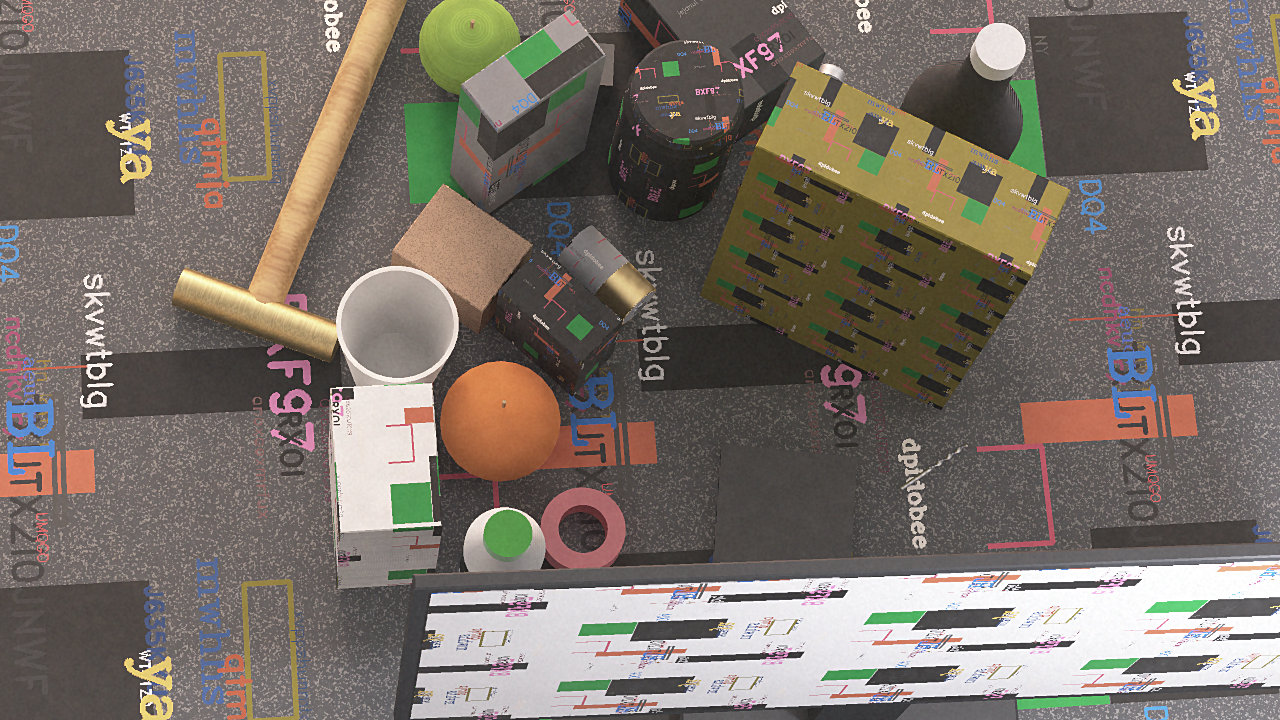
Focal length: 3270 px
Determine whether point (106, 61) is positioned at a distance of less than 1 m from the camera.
nope

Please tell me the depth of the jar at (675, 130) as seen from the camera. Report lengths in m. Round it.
2.1

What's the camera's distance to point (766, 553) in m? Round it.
2.1

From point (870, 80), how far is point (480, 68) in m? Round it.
0.3

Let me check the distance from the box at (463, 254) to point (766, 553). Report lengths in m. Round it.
0.3

